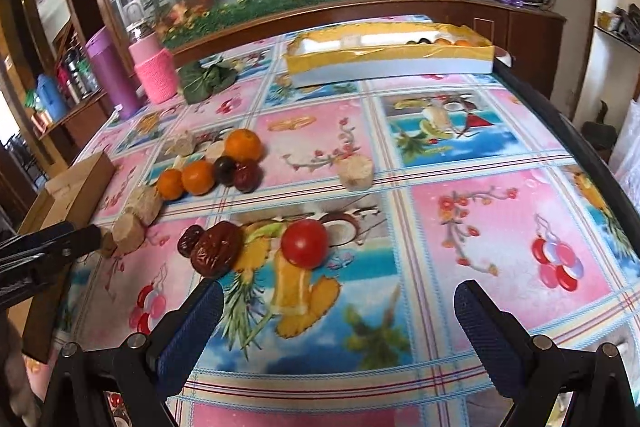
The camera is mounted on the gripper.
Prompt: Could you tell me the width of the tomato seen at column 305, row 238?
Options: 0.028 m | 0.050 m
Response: 0.028 m

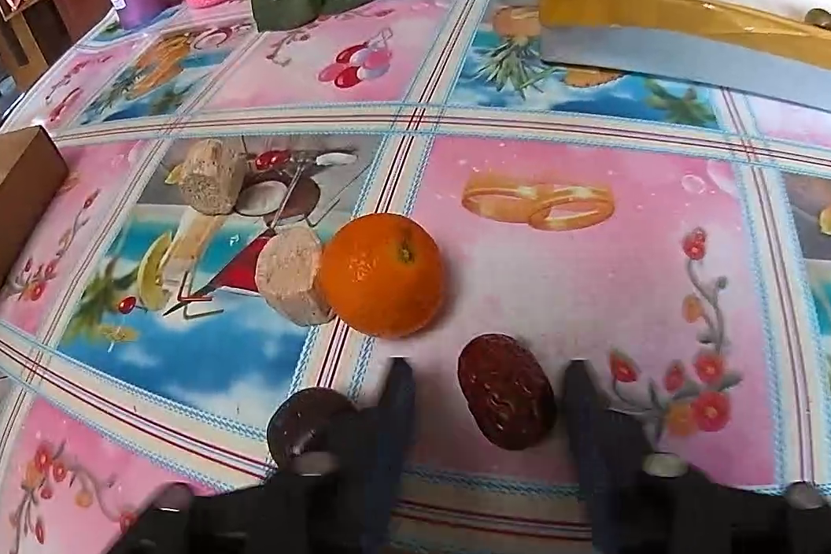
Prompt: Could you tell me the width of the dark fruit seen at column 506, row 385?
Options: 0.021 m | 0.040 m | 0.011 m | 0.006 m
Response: 0.021 m

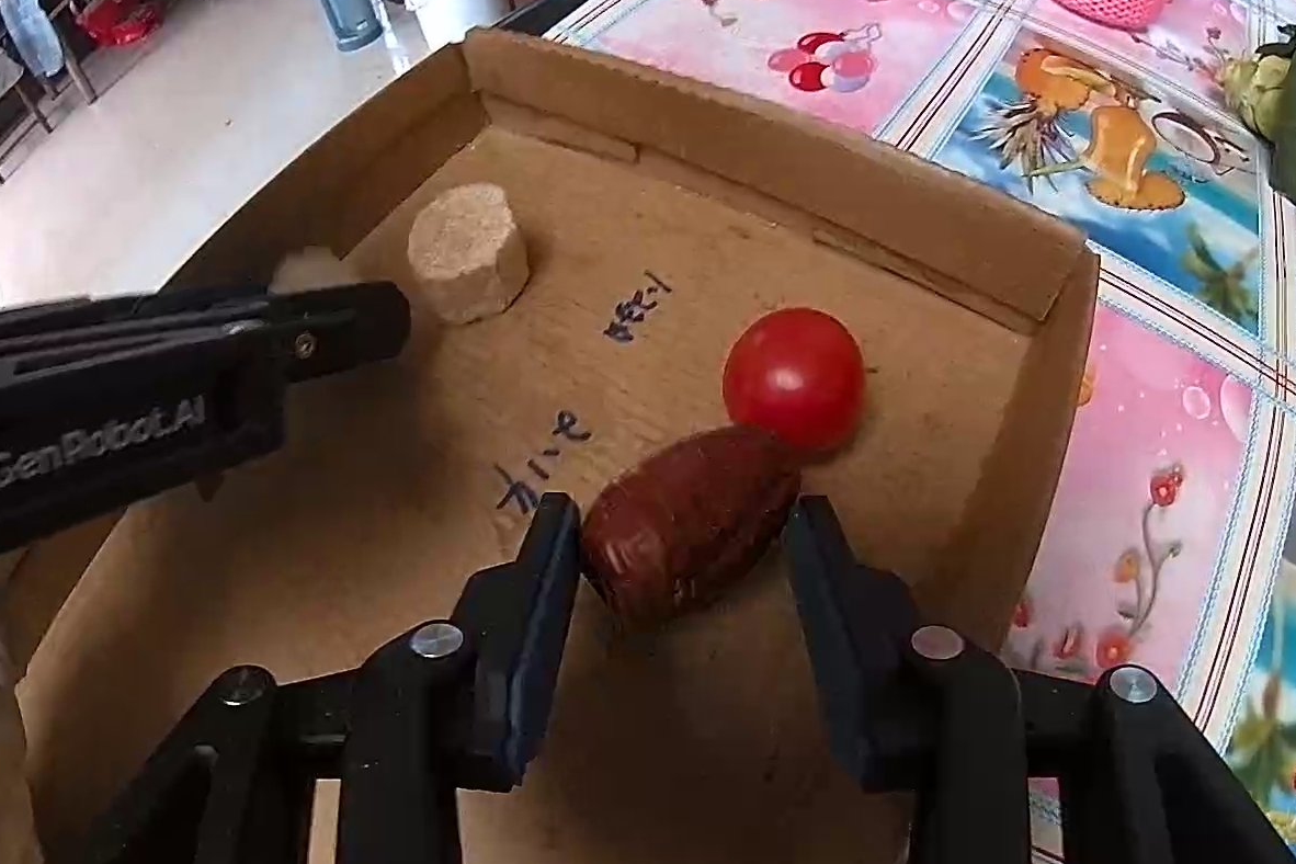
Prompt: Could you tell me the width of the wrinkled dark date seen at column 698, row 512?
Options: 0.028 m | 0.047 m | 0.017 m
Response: 0.028 m

